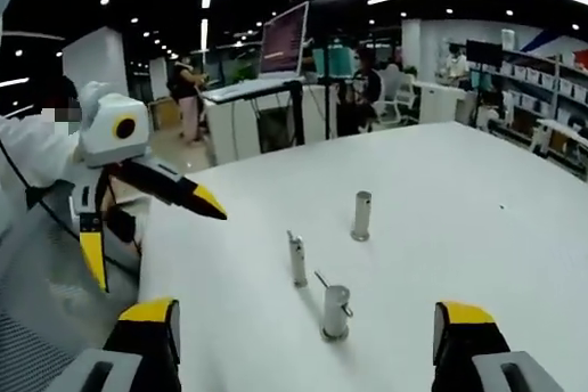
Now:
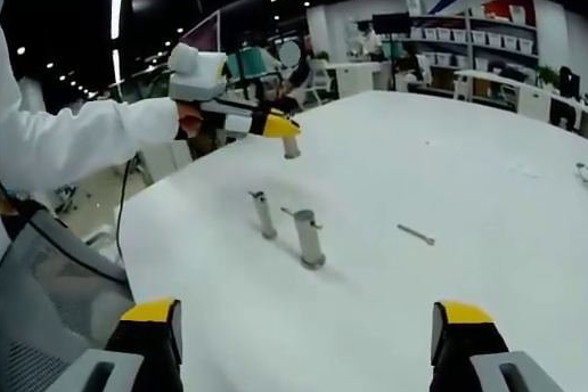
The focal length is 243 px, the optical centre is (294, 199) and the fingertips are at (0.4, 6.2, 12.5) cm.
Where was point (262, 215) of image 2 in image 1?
[295, 263]
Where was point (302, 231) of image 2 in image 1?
[330, 307]
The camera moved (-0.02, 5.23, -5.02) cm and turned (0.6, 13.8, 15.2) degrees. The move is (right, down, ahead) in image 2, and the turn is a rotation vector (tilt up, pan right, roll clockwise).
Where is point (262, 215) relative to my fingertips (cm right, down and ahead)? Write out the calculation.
In image 1: (295, 263)
Lens distortion: small
Corrected for the turn = (295, 263) rotated by (-0.6, -13.8, -15.2) degrees = (254, 272)
Shift in y = 272 - 215 = 57 px
Pixels from centre = 272 - 199 = 73 px
Depth = (focal length * move down - pixels from centre * move ahead) / shift = (243 * 5.23 - 73 * (-5.02)) / 57 = (1270.89 - (-366.46)) / 57 = 1637.35 / 57 = 28.7 cm
Right of the camera = (x - centre x) * depth / focal length = (262 - 294) * 28.7 / 243 = -3.8 cm
Down from the camera = (y - centre y) * depth / focal length = (215 - 199) * 28.7 / 243 = 1.9 cm
Offset = (right, down, depth) - fingertips = (-3.8, 1.9, 28.7) - (0.4, 6.2, 12.5) = (-4.2, -4.3, 16.2) cm
If I closed now, would that point be between the fingertips? no
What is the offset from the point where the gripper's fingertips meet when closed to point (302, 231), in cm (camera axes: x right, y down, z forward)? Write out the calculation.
In image 1: (330, 307)
Lens distortion: too large to triangulate
Depth by eye ≈ 22.9 cm
Right of the camera = (x - centre x) * depth / focal length = (302 - 294) * 22.9 / 243 = 0.8 cm
Down from the camera = (y - centre y) * depth / focal length = (231 - 199) * 22.9 / 243 = 3.0 cm
Offset = (right, down, depth) - fingertips = (0.8, 3.0, 22.9) - (0.4, 6.2, 12.5) = (0.4, -3.2, 10.4) cm
If I closed now, would that point be between the fingertips? no
